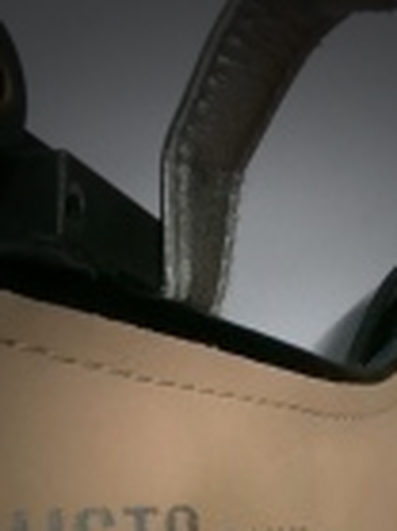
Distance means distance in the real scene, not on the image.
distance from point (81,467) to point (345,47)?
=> about 14.7 centimetres
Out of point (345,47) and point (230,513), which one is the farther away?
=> point (345,47)
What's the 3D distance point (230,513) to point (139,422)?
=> about 1.7 centimetres
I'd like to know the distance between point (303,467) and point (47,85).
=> about 9.1 centimetres
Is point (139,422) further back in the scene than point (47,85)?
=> no
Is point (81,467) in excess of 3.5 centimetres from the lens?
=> yes
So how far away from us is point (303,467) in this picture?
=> about 10.1 centimetres
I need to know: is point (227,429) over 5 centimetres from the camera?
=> yes
